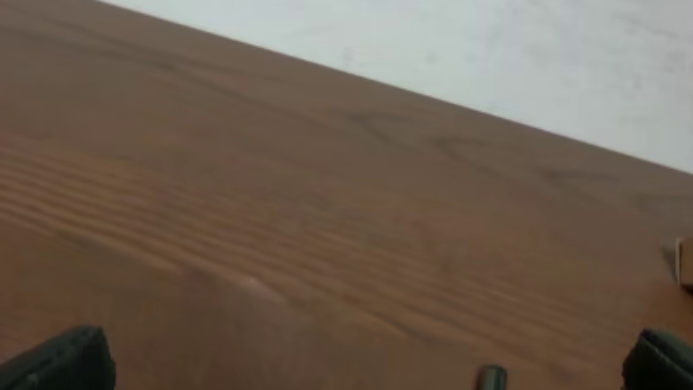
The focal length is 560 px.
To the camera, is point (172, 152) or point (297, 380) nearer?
point (297, 380)

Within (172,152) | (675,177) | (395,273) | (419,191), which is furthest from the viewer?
(675,177)

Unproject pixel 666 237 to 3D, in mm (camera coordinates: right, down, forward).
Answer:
(290, 38, 493)

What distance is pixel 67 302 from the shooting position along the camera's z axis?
0.979 feet

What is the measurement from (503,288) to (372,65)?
0.32 metres

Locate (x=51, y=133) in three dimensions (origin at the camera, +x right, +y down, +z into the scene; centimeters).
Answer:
(-21.7, -4.6, 41.1)

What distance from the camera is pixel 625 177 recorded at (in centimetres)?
57.4

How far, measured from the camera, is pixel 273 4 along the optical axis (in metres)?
0.59

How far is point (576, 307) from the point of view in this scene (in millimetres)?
389

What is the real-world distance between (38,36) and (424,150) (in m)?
0.38

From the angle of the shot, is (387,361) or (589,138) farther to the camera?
(589,138)

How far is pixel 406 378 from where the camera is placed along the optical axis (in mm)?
309

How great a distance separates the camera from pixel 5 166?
1.222 ft

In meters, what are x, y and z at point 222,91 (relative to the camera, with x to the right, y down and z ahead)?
(-0.117, -0.099, 0.523)

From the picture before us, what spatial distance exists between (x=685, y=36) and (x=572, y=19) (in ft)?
0.37

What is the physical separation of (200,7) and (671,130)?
539 millimetres

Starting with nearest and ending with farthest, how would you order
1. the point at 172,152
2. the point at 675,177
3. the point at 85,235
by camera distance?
the point at 85,235
the point at 172,152
the point at 675,177

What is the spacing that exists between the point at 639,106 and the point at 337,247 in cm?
40.1

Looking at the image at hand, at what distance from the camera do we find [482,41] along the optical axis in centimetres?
57.5

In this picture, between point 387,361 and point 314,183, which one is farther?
point 314,183

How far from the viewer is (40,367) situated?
81mm

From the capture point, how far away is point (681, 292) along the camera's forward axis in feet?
1.41

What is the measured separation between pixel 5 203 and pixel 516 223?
0.37 metres
